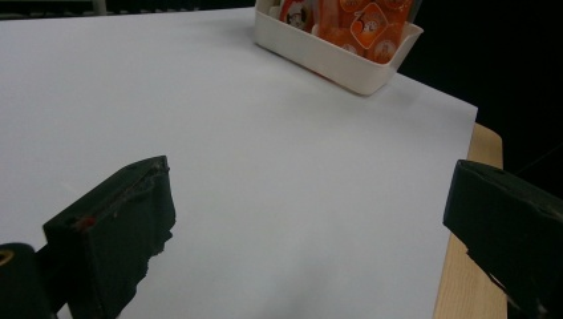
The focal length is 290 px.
Is point [35, 190] nearer the camera than point [348, 128] is?
Answer: yep
Is point [303, 35] nearer the camera than point [92, 114] is?
Answer: nope
Is the bin at [332, 56] nearer the camera than point [337, 265] is?
Answer: nope
Is point [343, 210] nearer the camera than point [23, 47] is?
Answer: yep
